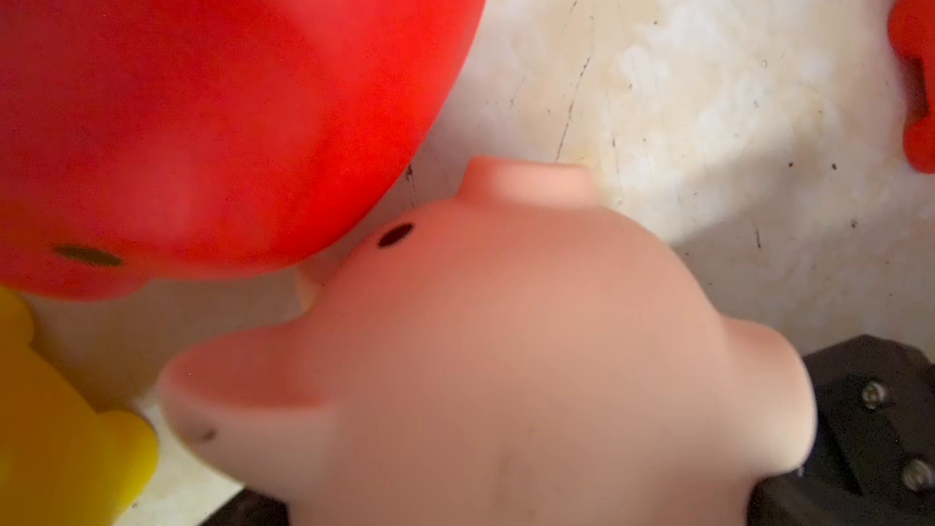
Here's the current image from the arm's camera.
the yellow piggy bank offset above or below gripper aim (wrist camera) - 1.7 centimetres up
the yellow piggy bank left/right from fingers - 9.1 centimetres left
